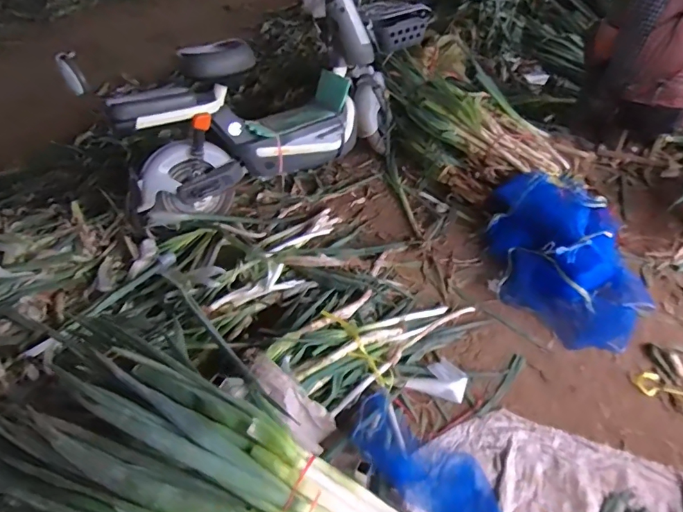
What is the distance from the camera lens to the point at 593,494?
1.168 meters

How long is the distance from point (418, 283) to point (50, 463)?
121.9 centimetres

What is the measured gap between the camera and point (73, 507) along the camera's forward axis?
0.761 m

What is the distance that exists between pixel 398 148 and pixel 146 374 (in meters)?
1.593

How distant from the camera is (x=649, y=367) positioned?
4.634 feet

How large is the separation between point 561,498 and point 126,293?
1501mm

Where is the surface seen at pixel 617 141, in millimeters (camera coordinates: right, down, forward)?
(1258, -523, 2072)

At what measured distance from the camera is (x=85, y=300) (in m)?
1.607

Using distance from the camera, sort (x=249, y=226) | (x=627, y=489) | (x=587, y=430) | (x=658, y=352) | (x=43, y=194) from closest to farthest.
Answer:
1. (x=627, y=489)
2. (x=587, y=430)
3. (x=658, y=352)
4. (x=249, y=226)
5. (x=43, y=194)

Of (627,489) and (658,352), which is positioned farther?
(658,352)

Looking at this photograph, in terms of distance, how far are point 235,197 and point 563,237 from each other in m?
1.330

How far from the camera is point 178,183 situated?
1.789 m

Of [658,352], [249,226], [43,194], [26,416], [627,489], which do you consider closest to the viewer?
[26,416]

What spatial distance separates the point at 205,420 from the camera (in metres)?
0.839

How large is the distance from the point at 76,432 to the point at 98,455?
0.192 ft

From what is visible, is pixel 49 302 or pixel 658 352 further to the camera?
pixel 49 302

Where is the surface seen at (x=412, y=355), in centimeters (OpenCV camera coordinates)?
(22.6, 31.8, 144.6)

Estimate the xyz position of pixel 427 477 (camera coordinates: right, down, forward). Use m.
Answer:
(0.232, 0.600, 1.228)

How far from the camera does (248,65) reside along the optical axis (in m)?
1.735

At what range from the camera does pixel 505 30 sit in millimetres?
2548

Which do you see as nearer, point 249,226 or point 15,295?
point 15,295

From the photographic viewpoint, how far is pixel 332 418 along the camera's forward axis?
132.7 cm

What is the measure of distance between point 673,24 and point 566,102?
65.7cm
